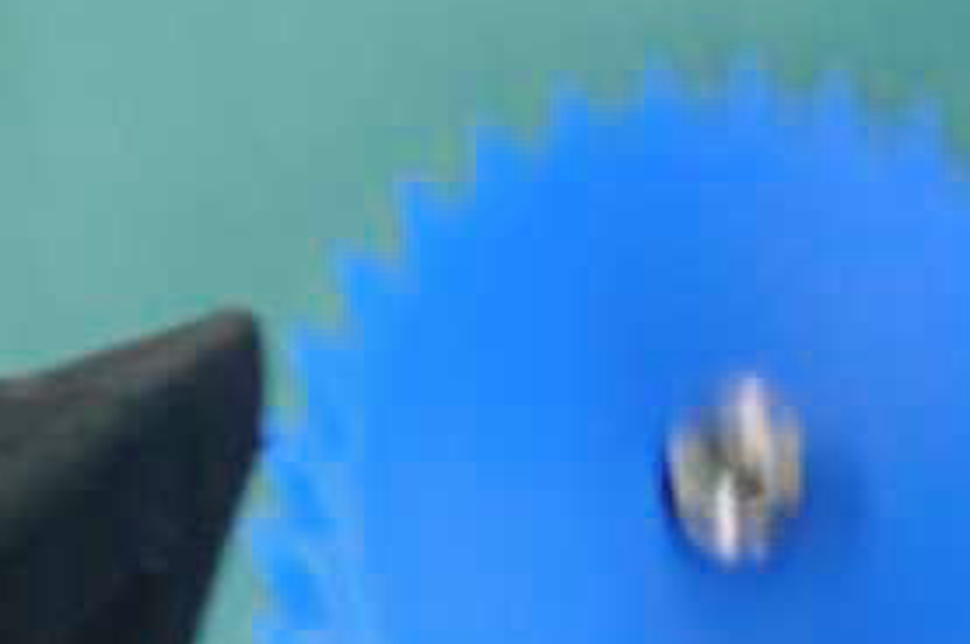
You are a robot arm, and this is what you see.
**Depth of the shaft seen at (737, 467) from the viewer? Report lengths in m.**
About 0.20 m from the camera.

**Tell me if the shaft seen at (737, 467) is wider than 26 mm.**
Nope

